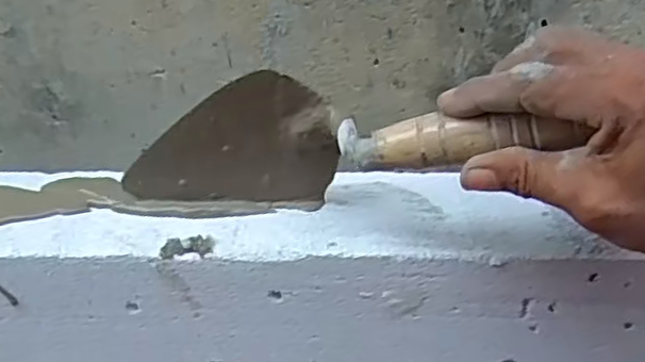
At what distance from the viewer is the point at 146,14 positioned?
608 mm

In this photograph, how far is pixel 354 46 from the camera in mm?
620

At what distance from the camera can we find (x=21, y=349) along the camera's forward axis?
43.3 cm

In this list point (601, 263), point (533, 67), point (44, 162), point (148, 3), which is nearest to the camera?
point (533, 67)

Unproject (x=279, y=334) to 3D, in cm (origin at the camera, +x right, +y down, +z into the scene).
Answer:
(-2.7, 9.5, 42.2)

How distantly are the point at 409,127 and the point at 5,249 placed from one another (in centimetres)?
24.6

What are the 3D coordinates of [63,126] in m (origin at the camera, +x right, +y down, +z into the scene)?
(-0.250, -0.053, 0.663)

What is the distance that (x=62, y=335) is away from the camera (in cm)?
42.9

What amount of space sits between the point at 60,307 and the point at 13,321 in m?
0.032

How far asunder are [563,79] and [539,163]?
0.043m

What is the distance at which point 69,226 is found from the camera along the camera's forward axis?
0.422 m

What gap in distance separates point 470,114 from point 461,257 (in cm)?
9.8

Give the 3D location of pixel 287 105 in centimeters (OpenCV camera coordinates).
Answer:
(-2.0, -4.4, 40.2)

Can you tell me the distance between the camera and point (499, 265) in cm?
39.2

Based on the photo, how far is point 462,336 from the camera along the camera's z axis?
0.420 m

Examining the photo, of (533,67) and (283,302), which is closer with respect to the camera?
(533,67)

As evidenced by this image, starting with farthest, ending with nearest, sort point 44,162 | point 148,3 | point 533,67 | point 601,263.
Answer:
1. point 44,162
2. point 148,3
3. point 601,263
4. point 533,67

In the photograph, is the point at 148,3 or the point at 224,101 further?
the point at 148,3

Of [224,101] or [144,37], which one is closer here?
[224,101]

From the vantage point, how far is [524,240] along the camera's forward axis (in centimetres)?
40.2

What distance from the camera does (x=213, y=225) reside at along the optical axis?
0.416m

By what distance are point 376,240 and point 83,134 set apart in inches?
15.05

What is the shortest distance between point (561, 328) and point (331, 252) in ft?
0.487
